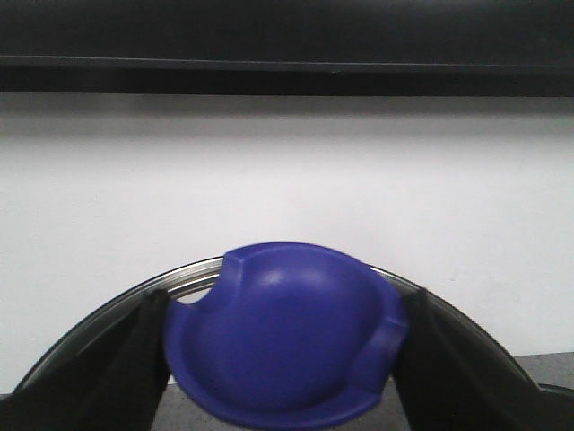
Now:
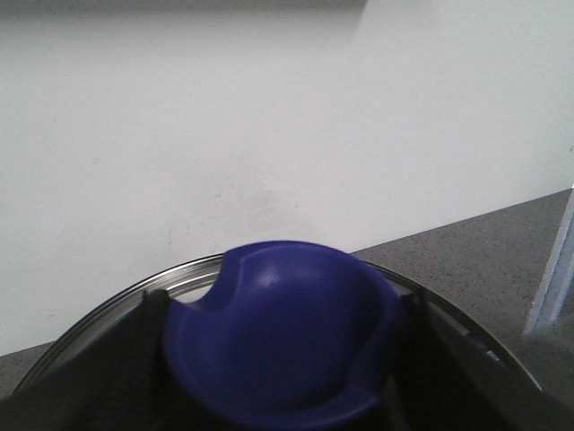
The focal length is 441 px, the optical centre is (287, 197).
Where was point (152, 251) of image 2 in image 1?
hidden
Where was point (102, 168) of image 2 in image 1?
[373, 248]
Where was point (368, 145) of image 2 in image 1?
out of view
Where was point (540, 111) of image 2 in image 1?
out of view
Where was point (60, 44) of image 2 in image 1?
[372, 161]
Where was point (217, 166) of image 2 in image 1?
[458, 258]
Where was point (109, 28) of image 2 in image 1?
[407, 151]
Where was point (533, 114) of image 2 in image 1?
out of view
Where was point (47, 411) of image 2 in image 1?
on the gripper
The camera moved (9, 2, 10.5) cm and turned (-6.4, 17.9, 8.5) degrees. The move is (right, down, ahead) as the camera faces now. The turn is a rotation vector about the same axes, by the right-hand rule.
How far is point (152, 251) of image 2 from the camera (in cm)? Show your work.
Match in image 1: hidden, so can't triangulate
Estimated depth ≈ 38.8 cm
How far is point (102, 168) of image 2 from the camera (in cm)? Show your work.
Match in image 1: (373, 248)
Lens distortion: small
Without the rotation = (373, 248) rotated by (6.4, -17.9, -8.5) degrees = (237, 195)
Parallax in x = 237 - 102 = 135 px
Pixels from centre = 237 - 287 = -50 px
Depth = (focal length · move right - pixels from centre · move ahead) / parallax = (441 · 9 - (-50) · 10.5) / 135 = (3969 - (-525)) / 135 = 4494 / 135 = 33.3 cm
